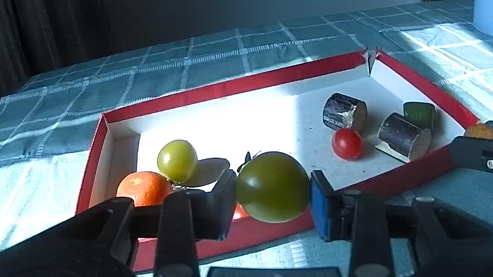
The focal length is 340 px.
[request] Counting pixel rows from the top of the image, which of the orange fruit @ <147, 188> or the red cherry tomato @ <347, 144> has the higher row index?
[reply] the orange fruit
[request] Suppose the image were accidentally flipped left-to-right. On which side of centre would the orange fruit @ <147, 188> then be, left or right?
[reply] right
[request] If the orange fruit @ <147, 188> shifted slightly right in the frame, would the horizontal distance between the orange fruit @ <147, 188> and the red cherry tomato @ <347, 144> shrink?
[reply] yes
[request] If the image is revealed gradually from the bottom up, which of the orange fruit @ <147, 188> or the red cherry tomato @ <347, 144> appears last?
[reply] the red cherry tomato
[request] Moving sideways, through which edge could the red cherry tomato @ <347, 144> leave the frame after the shorter trip: left or right?
[reply] right
